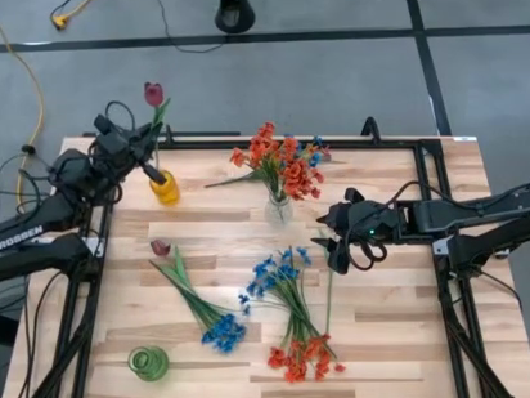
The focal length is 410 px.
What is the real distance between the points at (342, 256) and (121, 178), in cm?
47.4
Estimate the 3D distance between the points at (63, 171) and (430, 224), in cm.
66.2
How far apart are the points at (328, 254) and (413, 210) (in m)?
0.19
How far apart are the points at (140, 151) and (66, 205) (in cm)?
17.7
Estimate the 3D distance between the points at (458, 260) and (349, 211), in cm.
29.3
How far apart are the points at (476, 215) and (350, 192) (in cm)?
25.2
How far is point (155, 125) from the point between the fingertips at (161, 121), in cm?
1.7
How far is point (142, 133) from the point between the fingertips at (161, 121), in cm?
4.7
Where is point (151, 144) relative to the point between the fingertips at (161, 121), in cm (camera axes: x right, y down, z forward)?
-2.2, 4.8, 0.2
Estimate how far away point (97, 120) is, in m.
0.82
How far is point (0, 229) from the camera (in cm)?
73.6
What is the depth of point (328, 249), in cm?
84.9
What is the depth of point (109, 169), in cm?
80.6
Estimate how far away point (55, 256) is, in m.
0.88
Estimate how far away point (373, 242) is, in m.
0.81
